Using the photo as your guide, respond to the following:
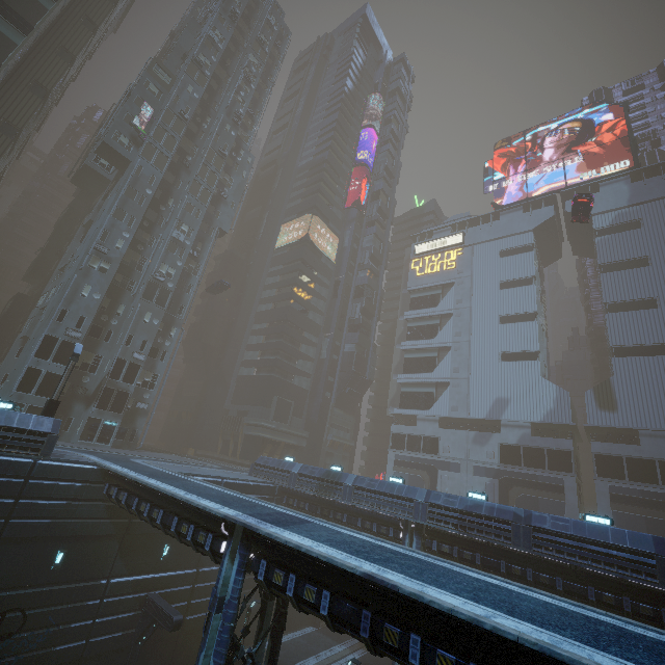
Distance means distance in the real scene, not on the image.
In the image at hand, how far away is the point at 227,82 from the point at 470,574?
63261 millimetres

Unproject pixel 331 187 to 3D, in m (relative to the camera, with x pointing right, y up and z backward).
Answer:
(-0.11, 29.56, -67.81)

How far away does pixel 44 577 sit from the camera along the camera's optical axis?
17.6m

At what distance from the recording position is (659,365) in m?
37.5

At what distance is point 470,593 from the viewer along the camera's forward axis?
8383 millimetres

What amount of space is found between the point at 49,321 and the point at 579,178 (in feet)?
233

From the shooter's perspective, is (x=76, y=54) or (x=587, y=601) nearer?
(x=587, y=601)

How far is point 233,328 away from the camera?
57.2 meters

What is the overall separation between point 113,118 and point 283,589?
51.5 metres

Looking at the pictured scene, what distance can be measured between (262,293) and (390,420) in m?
38.0

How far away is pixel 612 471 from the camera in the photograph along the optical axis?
3656cm

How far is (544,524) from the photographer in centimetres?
1845

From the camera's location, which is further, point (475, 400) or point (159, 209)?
point (475, 400)

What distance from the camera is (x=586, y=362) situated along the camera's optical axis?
78.8 m

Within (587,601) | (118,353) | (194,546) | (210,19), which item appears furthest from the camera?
(210,19)

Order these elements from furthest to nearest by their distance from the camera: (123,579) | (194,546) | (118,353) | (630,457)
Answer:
(630,457), (118,353), (123,579), (194,546)

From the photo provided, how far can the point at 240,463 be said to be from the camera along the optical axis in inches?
1833

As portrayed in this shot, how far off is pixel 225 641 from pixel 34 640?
1437 cm

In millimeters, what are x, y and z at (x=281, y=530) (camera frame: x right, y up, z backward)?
(-1766, -6795, -11414)

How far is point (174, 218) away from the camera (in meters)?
39.9

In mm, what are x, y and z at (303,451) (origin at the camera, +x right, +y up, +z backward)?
(-4536, -18886, -52781)

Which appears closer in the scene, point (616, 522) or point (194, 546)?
point (194, 546)

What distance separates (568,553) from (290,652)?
23.5 metres
